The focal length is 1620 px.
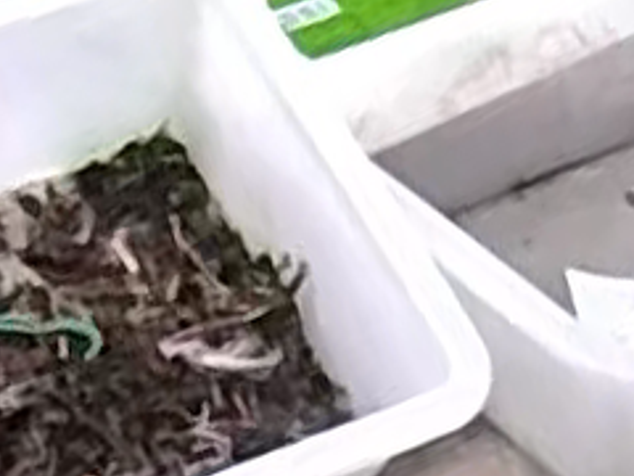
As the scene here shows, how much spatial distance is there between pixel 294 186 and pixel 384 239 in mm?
52

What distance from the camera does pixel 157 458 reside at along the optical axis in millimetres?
698

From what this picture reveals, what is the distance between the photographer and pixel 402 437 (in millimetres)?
628

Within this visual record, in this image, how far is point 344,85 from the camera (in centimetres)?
82.9

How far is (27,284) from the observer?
0.75 meters

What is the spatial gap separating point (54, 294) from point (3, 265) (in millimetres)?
30

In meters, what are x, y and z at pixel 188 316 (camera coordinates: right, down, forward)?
(-0.059, 0.036, 0.741)

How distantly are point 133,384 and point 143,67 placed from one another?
15.5cm

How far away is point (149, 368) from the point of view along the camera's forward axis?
2.359 ft

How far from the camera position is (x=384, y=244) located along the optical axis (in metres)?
0.74

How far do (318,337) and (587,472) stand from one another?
13.4 cm

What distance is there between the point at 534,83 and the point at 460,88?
59 millimetres

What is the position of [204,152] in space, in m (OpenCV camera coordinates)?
(-0.055, -0.042, 0.795)

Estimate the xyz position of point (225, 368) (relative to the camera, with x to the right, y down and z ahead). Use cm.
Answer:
(-4.1, 5.9, 72.6)

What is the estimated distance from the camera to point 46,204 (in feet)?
2.57

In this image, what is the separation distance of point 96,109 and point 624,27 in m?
0.31

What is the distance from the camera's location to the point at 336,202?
0.76 m

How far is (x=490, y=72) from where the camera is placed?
86.7 cm
